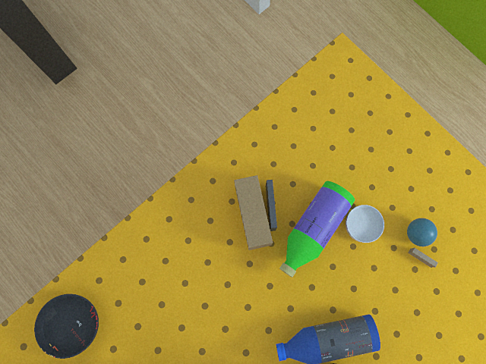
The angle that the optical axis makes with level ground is 77°.
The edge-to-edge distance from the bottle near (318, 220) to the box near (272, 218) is 27 mm.
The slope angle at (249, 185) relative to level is 0°.
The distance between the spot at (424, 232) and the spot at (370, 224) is 104 mm.
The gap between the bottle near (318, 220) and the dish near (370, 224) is 9 mm.
